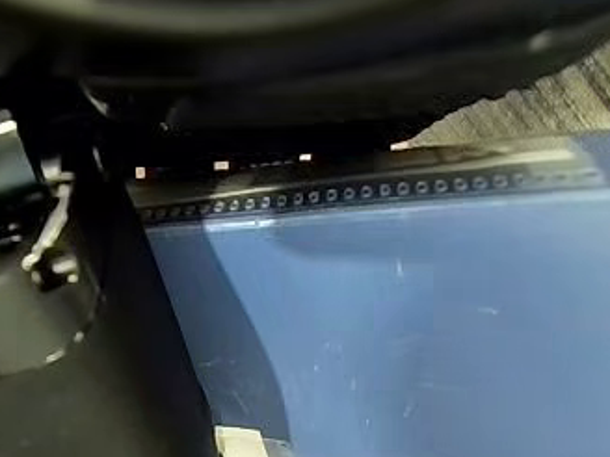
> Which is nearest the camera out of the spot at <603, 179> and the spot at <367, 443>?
spot at <603, 179>
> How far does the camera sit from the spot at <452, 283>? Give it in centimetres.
9.3
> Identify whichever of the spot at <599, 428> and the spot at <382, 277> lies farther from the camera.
spot at <599, 428>
